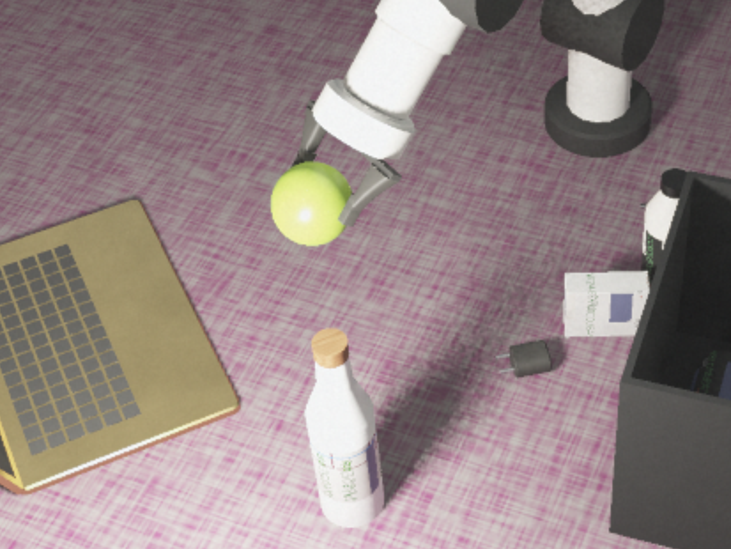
### closest to cam between the bottle at 342,436 and the box at 604,303?
the bottle

### Let me know the depth of pixel 6,317. Use centimetres. Round it. Don't use digits.
one hundred sixty-one centimetres

### Does the charger at 528,358 lie beyond 200 centimetres of the camera? (Y/N)
N

### How far from the camera would you say pixel 154,342 is? Use centimetres. Round it. Don't use digits.
one hundred fifty-seven centimetres

### Pixel 66,461 is it farther from camera than pixel 599,105? (Y/N)
N

### Estimate depth: pixel 668,346. Use centimetres. Round it. Don't use digits.
one hundred forty-eight centimetres

